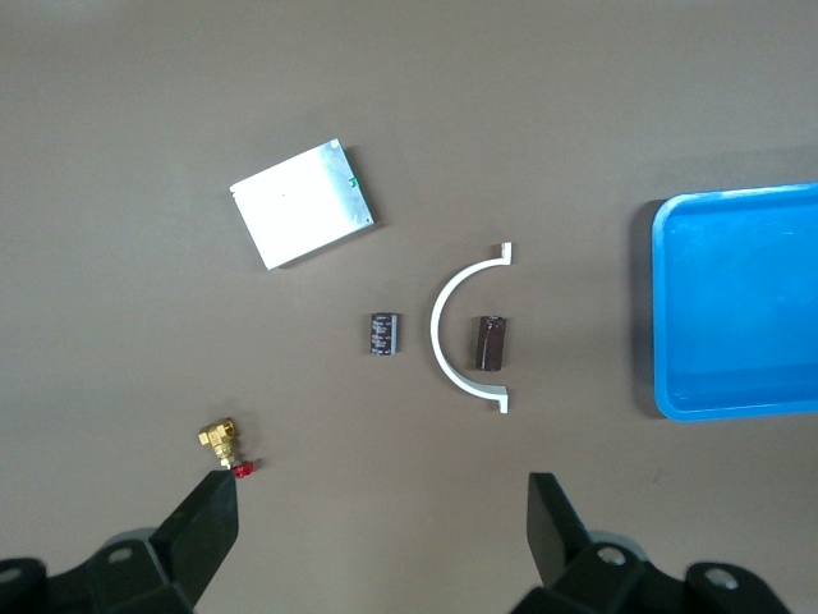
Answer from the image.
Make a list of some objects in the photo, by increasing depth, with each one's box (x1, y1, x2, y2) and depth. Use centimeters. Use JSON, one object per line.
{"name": "silver metal box", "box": [230, 139, 373, 270], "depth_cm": 54.0}
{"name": "black cylindrical capacitor", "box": [371, 313, 399, 356], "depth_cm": 56.9}
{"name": "black cylindrical capacitor", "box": [475, 316, 506, 372], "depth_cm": 57.1}
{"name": "white curved plastic handle", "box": [431, 242, 513, 413], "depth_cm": 58.2}
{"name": "blue plastic tray", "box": [652, 183, 818, 421], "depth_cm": 58.3}
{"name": "brass valve fitting", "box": [199, 418, 254, 478], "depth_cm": 59.4}

